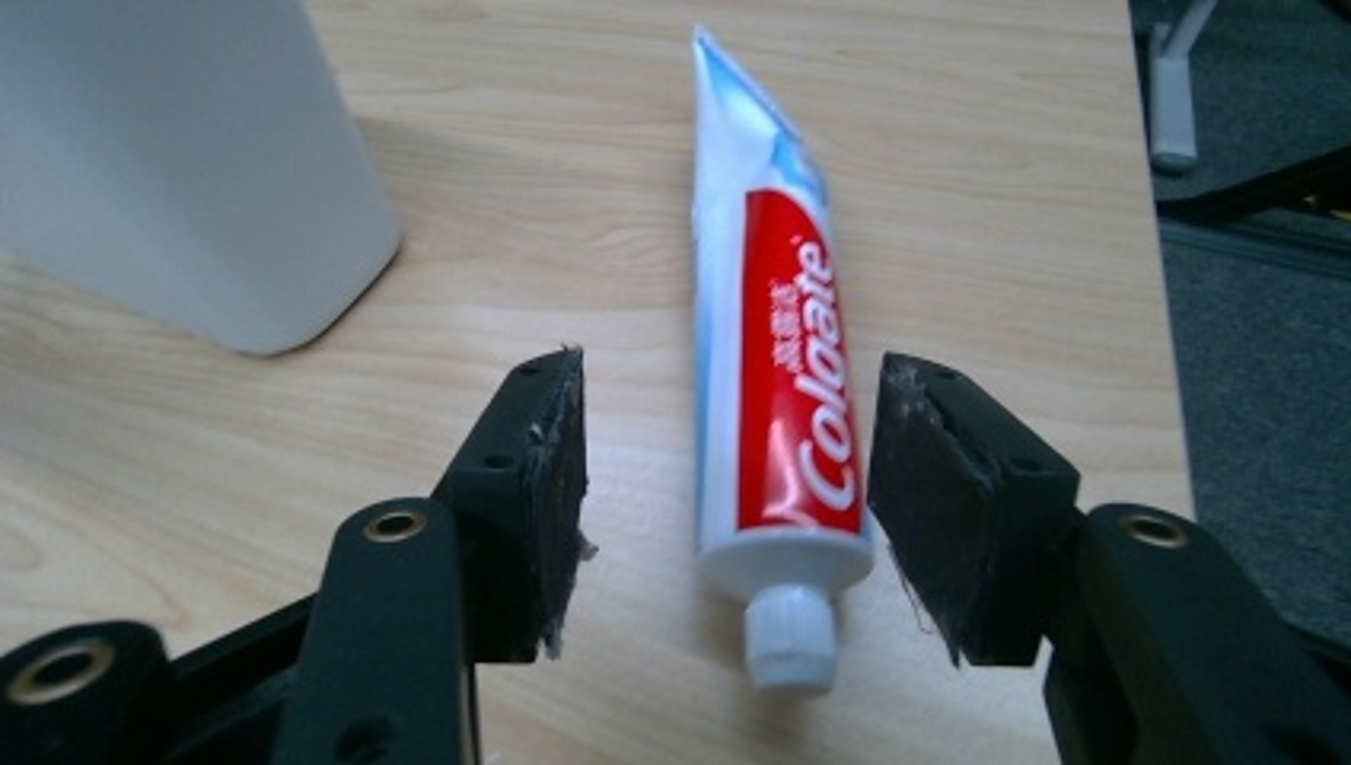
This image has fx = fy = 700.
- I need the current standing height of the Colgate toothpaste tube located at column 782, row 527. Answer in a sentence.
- The Colgate toothpaste tube located at column 782, row 527 rises 1.6 inches from the work surface.
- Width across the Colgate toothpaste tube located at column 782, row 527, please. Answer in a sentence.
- Width-wise, the Colgate toothpaste tube located at column 782, row 527 comes in at 1.4 inches.
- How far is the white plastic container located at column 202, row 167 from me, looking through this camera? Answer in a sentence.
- In camera coordinates, the white plastic container located at column 202, row 167 has a depth of 6.5 inches.
